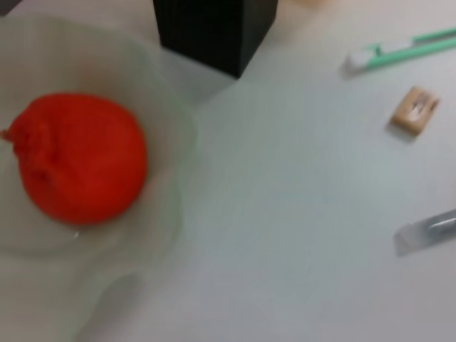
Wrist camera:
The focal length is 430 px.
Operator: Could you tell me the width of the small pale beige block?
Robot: About 26 mm.
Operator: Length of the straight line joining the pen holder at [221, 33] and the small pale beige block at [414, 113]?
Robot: Around 171 mm.
